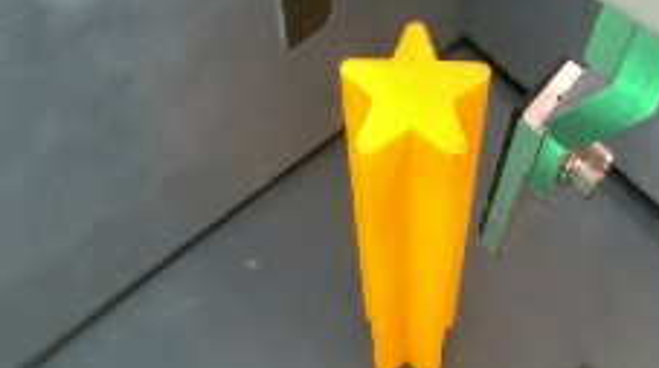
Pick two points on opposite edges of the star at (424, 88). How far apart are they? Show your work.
Real size ≈ 4.2 cm
Opposite edges: (358, 88), (477, 88)
Apparent size = 477 - 358 = 119 px
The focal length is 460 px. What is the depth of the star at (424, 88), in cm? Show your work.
Depth = focal length · real size / apparent size = 460 · 4.2 / 119 = 16.2 cm
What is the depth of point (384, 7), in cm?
35.9
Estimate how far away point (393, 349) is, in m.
0.25
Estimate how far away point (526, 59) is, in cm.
35.4
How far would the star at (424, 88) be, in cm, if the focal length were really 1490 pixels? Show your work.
Depth = focal length · real size / apparent size = 1490 · 4.2 / 119 = 52.6 cm
